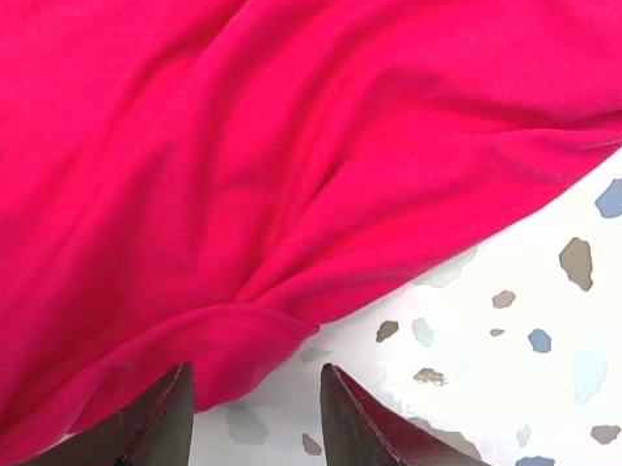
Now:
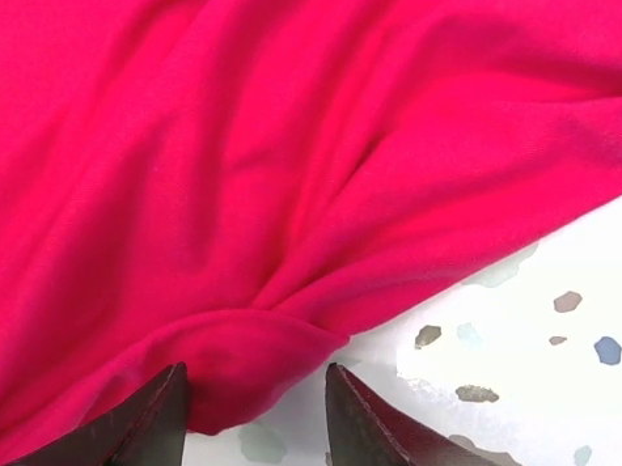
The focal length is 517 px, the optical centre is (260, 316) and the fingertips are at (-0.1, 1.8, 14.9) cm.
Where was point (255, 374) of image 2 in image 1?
[239, 360]
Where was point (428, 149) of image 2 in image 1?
[379, 172]
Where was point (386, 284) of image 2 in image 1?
[350, 282]
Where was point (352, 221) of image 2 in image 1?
[319, 230]
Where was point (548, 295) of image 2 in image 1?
[487, 293]
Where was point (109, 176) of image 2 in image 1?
[119, 194]
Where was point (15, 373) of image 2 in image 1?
[36, 361]
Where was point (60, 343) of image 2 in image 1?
[75, 336]
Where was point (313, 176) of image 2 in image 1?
[287, 194]
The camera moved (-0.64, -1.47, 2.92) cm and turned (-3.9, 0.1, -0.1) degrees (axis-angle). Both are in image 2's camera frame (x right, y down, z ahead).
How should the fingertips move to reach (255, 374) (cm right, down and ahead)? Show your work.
In image 1: (239, 360)
Lens distortion: small
With the camera's turn undone = (239, 360) rotated by (3.9, -0.1, 0.1) degrees = (238, 325)
Shift in y = 325 - 374 = -49 px
Pixels from centre = 325 - 316 = 9 px
Depth = (focal length · move down - pixels from centre · move ahead) / shift = (517 · (-1.47) - 9 · 2.92) / (-49) = (-759.99 - 26.28) / (-49) = -786.27 / (-49) = 16.0 cm
Right of the camera = (x - centre x) · depth / focal length = (255 - 260) · 16.0 / 517 = -0.2 cm
Down from the camera = (y - centre y) · depth / focal length = (374 - 316) · 16.0 / 517 = 1.8 cm
Offset = (right, down, depth) - fingertips = (-0.2, 1.8, 16.0) - (-0.1, 1.8, 14.9) = (-0.1, 0.0, 1.1) cm
Would closing now pinch that exact spot? maybe
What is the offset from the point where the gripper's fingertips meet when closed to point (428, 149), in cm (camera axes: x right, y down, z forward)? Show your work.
In image 1: (379, 172)
Lens distortion: small
With the camera's turn undone = (379, 172) rotated by (3.9, -0.1, 0.1) degrees = (381, 134)
Shift in x = 381 - 428 = -47 px
Pixels from centre = 381 - 260 = 121 px
Depth = (focal length · move right - pixels from centre · move ahead) / shift = (517 · (-0.64) - 121 · 2.92) / (-47) = (-330.88 - 353.32) / (-47) = -684.2 / (-47) = 14.6 cm
Right of the camera = (x - centre x) · depth / focal length = (428 - 260) · 14.6 / 517 = 4.7 cm
Down from the camera = (y - centre y) · depth / focal length = (149 - 316) · 14.6 / 517 = -4.7 cm
Offset = (right, down, depth) - fingertips = (4.7, -4.7, 14.6) - (-0.1, 1.8, 14.9) = (4.8, -6.5, -0.3) cm
Would closing now pinch that exact spot? no
